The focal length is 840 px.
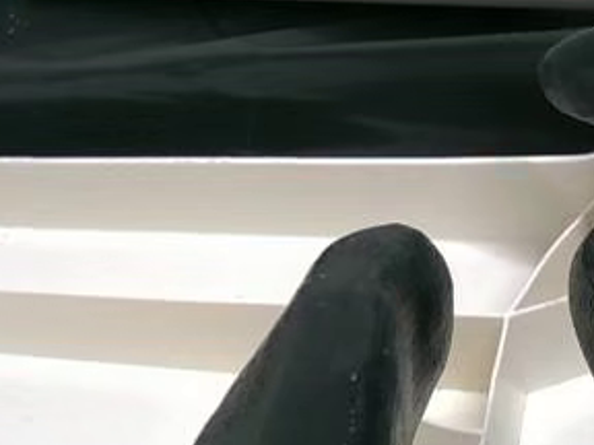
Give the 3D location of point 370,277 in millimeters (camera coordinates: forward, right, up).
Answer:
(82, 7, -5)

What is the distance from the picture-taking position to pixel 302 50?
0.349m

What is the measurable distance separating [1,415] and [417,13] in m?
0.224

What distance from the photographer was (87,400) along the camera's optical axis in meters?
0.237

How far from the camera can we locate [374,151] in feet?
0.978

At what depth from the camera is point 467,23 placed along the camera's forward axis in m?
0.344

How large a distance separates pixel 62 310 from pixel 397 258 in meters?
0.181

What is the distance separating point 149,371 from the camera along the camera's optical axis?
0.785 ft

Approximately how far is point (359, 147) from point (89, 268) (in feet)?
0.329

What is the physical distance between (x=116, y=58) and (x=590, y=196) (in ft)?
0.821

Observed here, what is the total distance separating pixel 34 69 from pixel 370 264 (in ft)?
1.152

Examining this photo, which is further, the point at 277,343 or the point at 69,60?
the point at 69,60

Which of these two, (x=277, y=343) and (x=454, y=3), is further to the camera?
(x=454, y=3)

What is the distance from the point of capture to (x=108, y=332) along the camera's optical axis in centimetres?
24.5

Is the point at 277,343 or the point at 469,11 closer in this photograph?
the point at 277,343

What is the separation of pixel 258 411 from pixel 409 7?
317mm

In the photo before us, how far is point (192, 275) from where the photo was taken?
255mm

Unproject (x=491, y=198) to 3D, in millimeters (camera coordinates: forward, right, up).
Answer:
(223, 53, 6)

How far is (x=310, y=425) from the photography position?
0.205 ft

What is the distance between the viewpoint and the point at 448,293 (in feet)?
0.333

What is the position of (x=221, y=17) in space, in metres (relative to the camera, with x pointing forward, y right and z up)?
(0.395, -0.033, 0.095)
